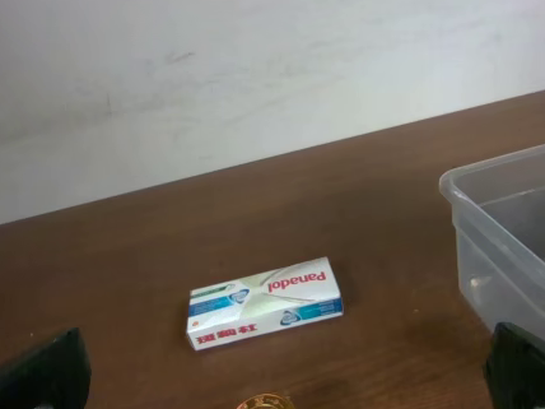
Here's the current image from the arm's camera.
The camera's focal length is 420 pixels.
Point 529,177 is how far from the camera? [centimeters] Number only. 30.7
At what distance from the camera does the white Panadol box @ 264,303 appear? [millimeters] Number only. 327
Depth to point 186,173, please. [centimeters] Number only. 64.7
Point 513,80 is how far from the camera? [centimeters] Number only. 61.8
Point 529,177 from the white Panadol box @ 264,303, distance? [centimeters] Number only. 22.7
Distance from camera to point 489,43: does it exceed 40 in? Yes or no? no
